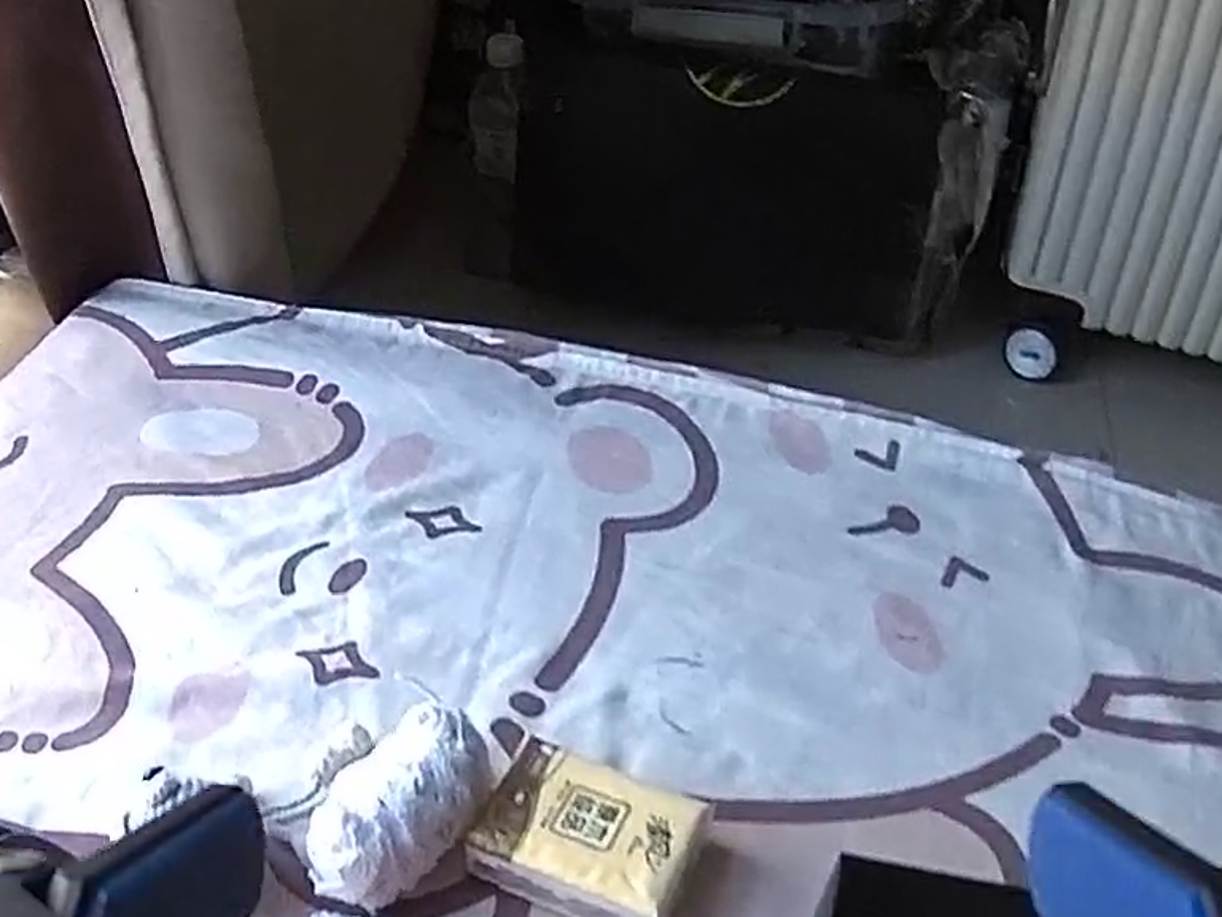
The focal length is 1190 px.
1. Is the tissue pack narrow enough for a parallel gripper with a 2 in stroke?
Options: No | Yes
No
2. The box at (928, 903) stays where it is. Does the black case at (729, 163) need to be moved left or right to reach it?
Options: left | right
right
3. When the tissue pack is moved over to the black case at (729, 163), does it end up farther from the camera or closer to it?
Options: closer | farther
farther
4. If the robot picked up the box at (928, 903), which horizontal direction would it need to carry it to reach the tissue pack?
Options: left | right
left
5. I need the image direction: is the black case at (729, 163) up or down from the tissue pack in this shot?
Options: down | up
up
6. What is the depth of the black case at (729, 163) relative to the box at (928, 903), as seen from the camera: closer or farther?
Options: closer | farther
farther
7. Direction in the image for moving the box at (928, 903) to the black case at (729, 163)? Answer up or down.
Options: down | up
up
